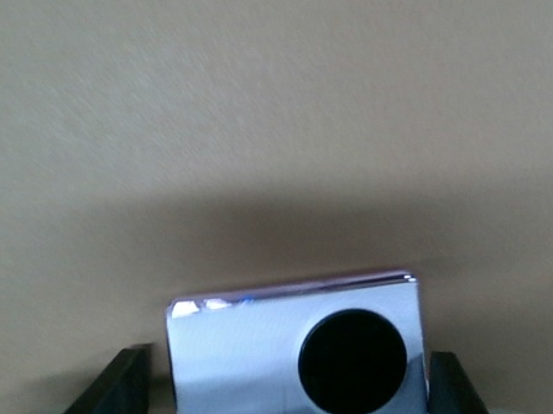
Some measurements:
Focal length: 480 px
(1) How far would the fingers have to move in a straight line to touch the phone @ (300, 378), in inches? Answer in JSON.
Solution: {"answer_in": 0.9}
